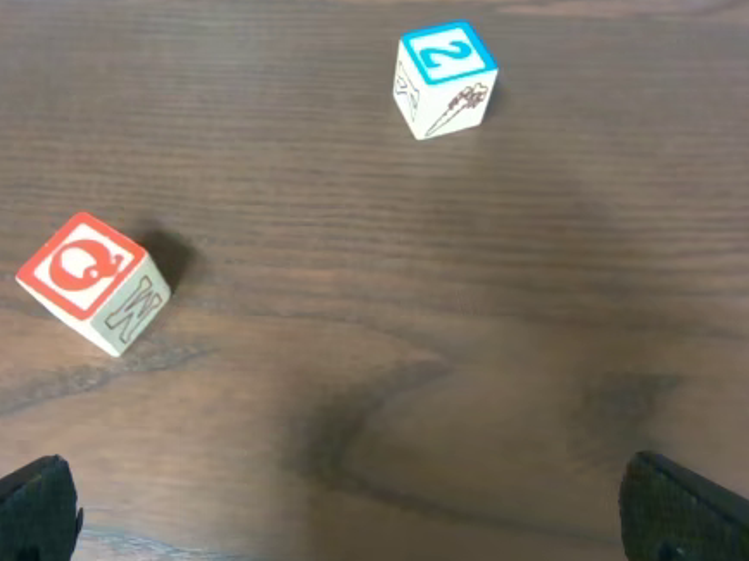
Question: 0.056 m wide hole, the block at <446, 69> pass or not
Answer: Yes

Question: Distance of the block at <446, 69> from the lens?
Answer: About 8 in

